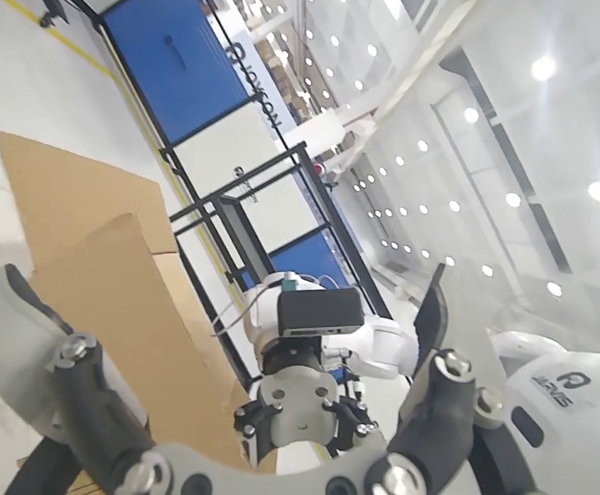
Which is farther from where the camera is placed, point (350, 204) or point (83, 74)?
point (350, 204)

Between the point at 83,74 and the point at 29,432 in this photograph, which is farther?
the point at 83,74

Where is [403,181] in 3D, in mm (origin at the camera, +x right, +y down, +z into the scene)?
(1935, -1235, 6560)

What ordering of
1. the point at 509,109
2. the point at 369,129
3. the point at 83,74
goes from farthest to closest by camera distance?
the point at 369,129
the point at 509,109
the point at 83,74

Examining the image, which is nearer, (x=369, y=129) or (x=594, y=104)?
(x=594, y=104)

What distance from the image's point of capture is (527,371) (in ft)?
1.621

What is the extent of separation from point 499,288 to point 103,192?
21.332 feet

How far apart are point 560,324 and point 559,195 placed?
6.621 ft

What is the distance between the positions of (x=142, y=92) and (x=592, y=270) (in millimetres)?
5833

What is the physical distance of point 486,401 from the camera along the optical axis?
0.081 m

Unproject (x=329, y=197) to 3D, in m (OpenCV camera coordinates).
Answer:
(0.095, -0.166, 1.144)

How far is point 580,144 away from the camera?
4.124 m

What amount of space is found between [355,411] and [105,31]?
13.769 ft

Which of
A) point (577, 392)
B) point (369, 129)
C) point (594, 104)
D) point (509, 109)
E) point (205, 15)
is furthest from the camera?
point (369, 129)

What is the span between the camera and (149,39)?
316.4 cm

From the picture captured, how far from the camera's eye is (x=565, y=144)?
425.2 cm

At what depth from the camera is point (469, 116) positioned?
512.2 centimetres

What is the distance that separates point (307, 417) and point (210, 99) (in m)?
3.422

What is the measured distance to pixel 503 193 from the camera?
518.7 cm

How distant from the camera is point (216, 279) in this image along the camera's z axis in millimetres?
3242

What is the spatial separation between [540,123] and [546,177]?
703mm

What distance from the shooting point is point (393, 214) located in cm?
681.0

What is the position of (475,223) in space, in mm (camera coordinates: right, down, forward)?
(2845, -391, 5735)
